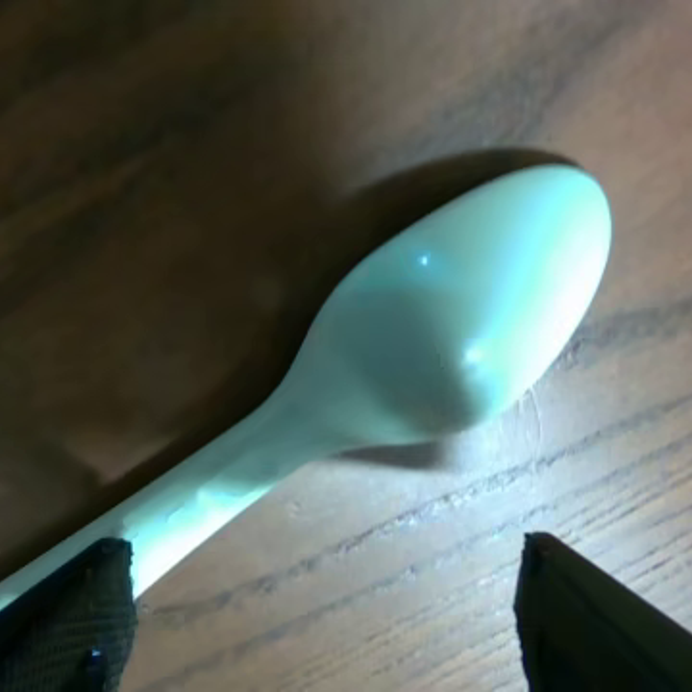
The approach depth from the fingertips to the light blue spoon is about 1 cm.
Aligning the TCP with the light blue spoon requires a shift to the right.
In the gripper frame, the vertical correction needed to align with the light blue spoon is 4 cm up.
